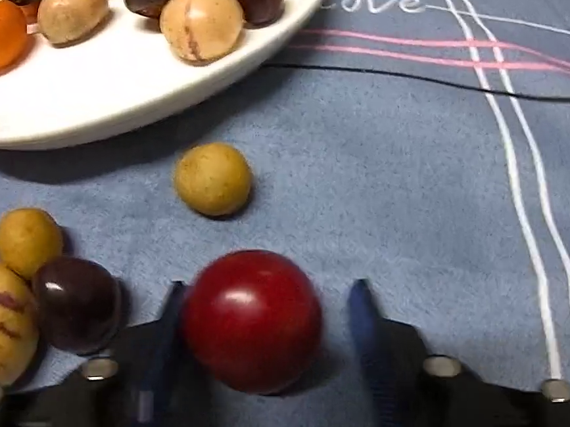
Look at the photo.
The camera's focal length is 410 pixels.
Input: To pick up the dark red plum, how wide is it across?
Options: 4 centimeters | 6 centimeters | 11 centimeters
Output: 4 centimeters
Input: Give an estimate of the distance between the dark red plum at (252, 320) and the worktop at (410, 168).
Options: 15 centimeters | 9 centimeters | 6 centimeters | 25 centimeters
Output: 9 centimeters
